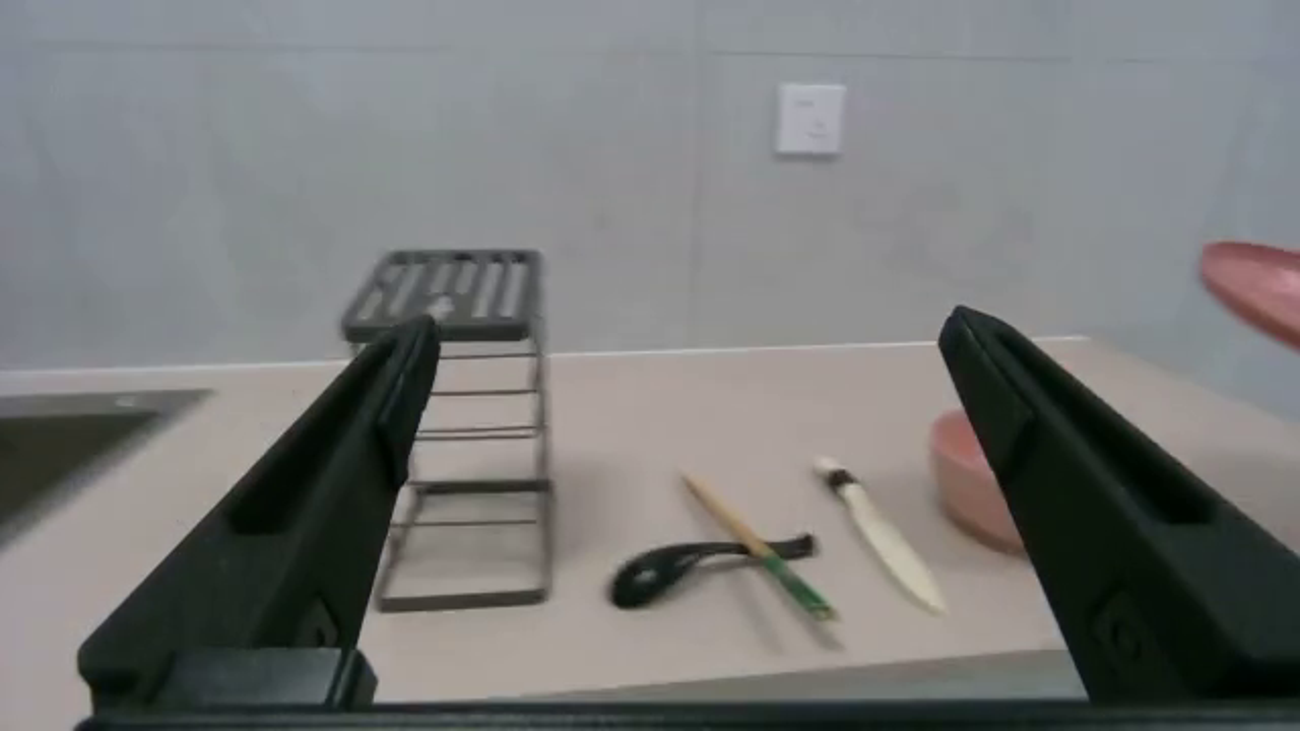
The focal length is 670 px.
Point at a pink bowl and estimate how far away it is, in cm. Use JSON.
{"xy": [971, 500], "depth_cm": 50.0}
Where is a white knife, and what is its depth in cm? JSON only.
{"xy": [886, 541], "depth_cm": 51.0}
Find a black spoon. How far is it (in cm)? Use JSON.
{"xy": [657, 569], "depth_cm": 45.4}
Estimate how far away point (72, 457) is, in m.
0.722
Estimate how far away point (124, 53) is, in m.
0.760
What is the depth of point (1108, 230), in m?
0.994
